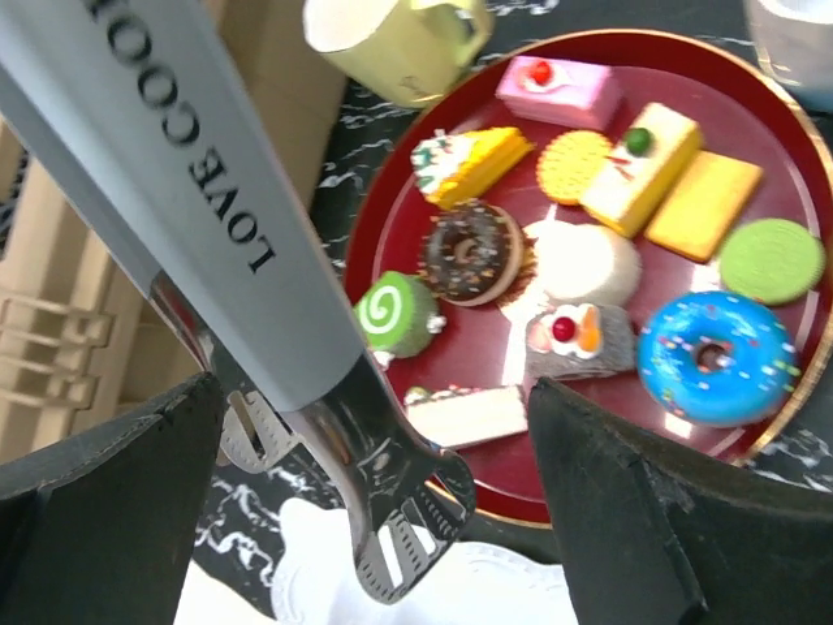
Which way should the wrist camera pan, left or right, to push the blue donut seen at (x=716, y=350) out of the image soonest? Left.
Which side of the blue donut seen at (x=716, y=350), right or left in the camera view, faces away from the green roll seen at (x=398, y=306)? Right.
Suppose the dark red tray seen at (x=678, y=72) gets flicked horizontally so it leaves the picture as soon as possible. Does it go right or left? Right.
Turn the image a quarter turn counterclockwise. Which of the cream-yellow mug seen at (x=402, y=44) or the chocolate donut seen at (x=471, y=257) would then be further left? The cream-yellow mug.
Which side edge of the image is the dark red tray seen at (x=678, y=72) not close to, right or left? Left.
